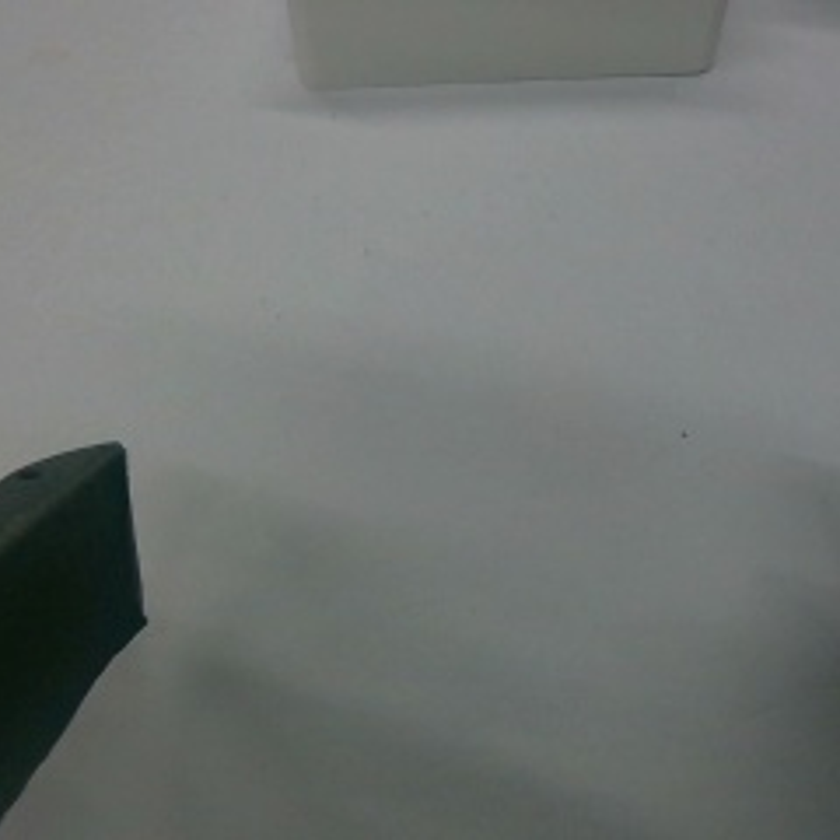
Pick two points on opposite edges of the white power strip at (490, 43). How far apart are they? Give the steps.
True span ≈ 8.5 cm
Endpoints: (295, 43), (715, 43)
Span in pixels = 715 - 295 = 420 px
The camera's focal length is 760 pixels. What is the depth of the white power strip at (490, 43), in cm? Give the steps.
Depth = focal length × true span / span in pixels = 760 × 8.5 / 420 = 15.4 cm
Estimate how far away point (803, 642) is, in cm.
10.2
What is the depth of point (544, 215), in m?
0.142
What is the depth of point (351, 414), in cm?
12.3
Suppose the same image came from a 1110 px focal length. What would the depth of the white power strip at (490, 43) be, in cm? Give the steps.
Depth = focal length × true span / span in pixels = 1110 × 8.5 / 420 = 22.5 cm
